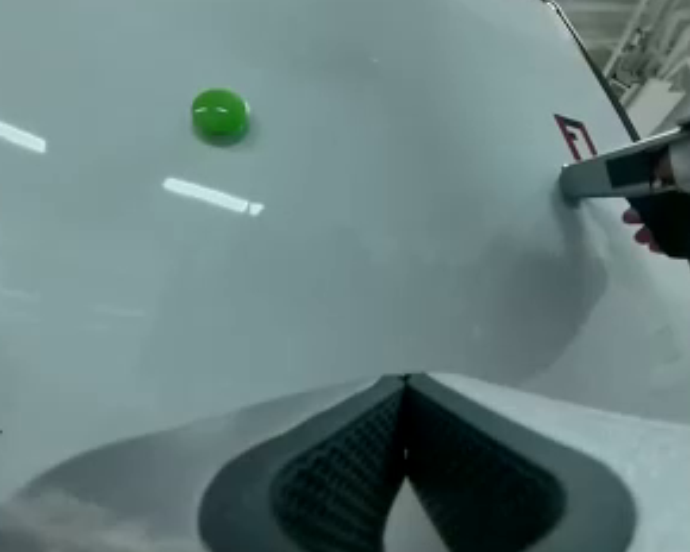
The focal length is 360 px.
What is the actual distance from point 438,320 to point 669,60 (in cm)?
326.0

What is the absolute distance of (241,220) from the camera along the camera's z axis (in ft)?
0.547

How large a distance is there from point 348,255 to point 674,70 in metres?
3.298

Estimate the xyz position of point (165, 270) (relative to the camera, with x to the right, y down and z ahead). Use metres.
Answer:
(-0.077, 0.000, 0.150)

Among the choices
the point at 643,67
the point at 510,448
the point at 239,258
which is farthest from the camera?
the point at 643,67

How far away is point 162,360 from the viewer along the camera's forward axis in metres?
0.141

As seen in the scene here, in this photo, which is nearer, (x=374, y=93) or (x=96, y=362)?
(x=96, y=362)

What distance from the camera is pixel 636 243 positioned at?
262 mm

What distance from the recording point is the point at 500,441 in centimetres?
7.3

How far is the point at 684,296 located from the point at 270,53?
0.419 m

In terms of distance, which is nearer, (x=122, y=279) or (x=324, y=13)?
(x=122, y=279)

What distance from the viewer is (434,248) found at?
0.195 meters

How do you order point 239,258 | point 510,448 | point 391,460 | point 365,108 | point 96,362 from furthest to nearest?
point 365,108 → point 239,258 → point 96,362 → point 391,460 → point 510,448

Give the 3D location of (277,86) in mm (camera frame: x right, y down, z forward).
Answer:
(-44, -112, 196)

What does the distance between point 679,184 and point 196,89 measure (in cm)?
28.9

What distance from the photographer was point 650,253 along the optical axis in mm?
265

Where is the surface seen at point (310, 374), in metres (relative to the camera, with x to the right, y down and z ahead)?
(-0.015, 0.042, 0.157)

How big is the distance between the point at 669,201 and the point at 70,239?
337mm

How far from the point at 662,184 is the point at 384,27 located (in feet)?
0.791

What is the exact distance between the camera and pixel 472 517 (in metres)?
0.084

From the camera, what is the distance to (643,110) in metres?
2.230

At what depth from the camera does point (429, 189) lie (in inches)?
8.15
